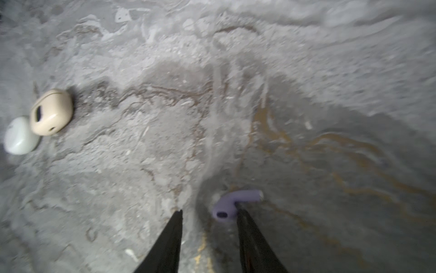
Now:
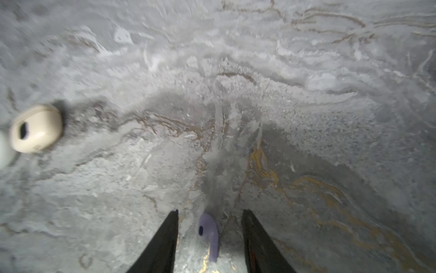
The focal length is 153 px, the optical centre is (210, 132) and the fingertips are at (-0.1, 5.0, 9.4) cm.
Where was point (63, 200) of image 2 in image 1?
[73, 177]
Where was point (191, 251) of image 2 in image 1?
[189, 225]
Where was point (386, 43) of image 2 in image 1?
out of view
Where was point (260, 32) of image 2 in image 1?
out of view
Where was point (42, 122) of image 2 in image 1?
[53, 104]
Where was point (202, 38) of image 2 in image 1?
out of view
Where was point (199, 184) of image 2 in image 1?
[196, 154]
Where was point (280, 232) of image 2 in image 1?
[294, 205]
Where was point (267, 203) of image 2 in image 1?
[276, 169]
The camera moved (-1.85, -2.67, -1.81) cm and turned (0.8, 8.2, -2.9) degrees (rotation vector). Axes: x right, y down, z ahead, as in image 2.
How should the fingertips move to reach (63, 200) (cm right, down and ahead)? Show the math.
Match in image 1: (73, 177)
Lens distortion: small
Without the rotation = (73, 177) rotated by (-0.8, -8.2, 2.9) degrees = (24, 178)
Disparity in x = 24 - 63 = -39 px
Pixels from centre = 24 - 210 = -186 px
Depth = (focal length * move right - pixels from centre * move ahead) / disparity = (153 * (-1.85) - (-186) * (-1.81)) / (-39) = (-283.05 - 336.66) / (-39) = -619.71 / (-39) = 15.9 cm
Right of the camera: about -15.4 cm
Down from the camera: about 6.6 cm
From the fingertips = (right, down, depth) - fingertips = (-15.4, 6.6, 15.9) - (-0.1, 5.0, 9.4) = (-15.3, 1.6, 6.5) cm
Would the fingertips close on that exact spot? no
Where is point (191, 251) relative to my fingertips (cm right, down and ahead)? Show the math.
Match in image 1: (189, 225)
Lens distortion: small
Without the rotation = (189, 225) rotated by (-0.8, -8.2, 2.9) degrees = (161, 229)
Disparity in x = 161 - 191 = -30 px
Pixels from centre = 161 - 210 = -49 px
Depth = (focal length * move right - pixels from centre * move ahead) / disparity = (153 * (-1.85) - (-49) * (-1.81)) / (-30) = (-283.05 - 88.69) / (-30) = -371.74 / (-30) = 12.4 cm
Right of the camera: about -1.5 cm
Down from the camera: about 9.0 cm
From the fingertips = (right, down, depth) - fingertips = (-1.5, 9.0, 12.4) - (-0.1, 5.0, 9.4) = (-1.4, 4.0, 3.0) cm
Would the fingertips close on that exact spot? no
